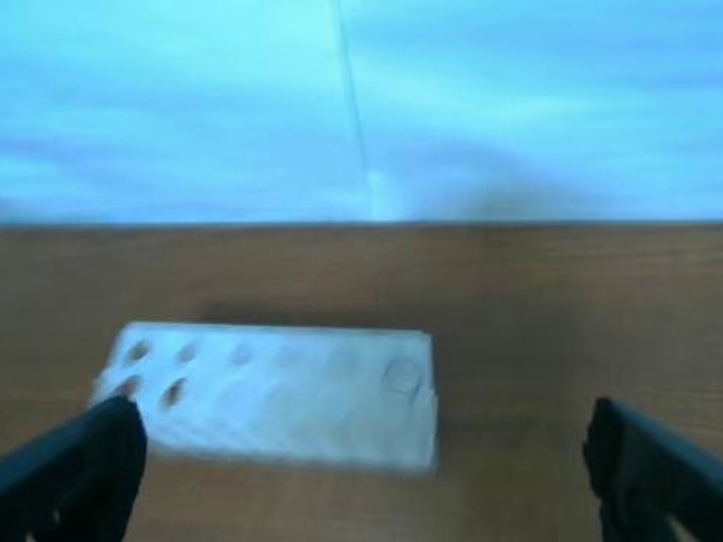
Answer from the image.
- 3D dist the point at column 231, row 172 to the point at column 222, row 270: 8.2 cm
- measured depth of the point at column 523, row 213: 39.1 cm
- deeper object, the point at column 48, row 169 vs the point at column 654, row 313: The point at column 48, row 169
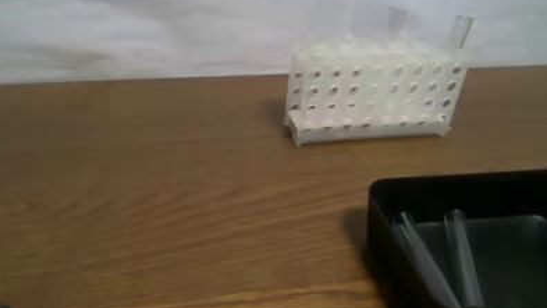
- 3D dist the point at column 28, row 290 to the point at column 16, row 271: 2.3 cm
- measured depth of the point at column 135, row 280: 30.5 cm
- deeper object, the point at column 494, row 177 vs the point at column 471, row 109: The point at column 471, row 109
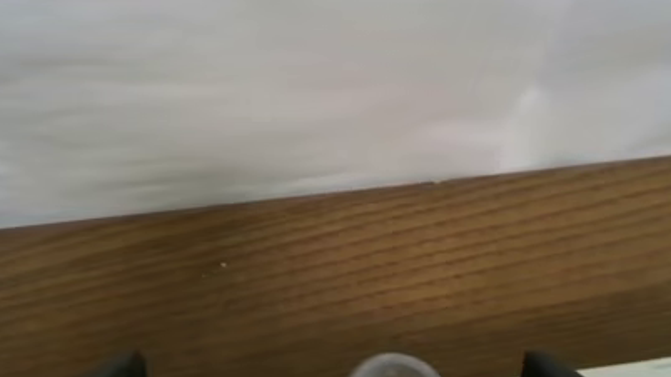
- 3D dist the point at column 196, row 349 to the point at column 326, row 222: 8.8 cm
- measured depth of the point at column 196, row 349: 22.8 cm
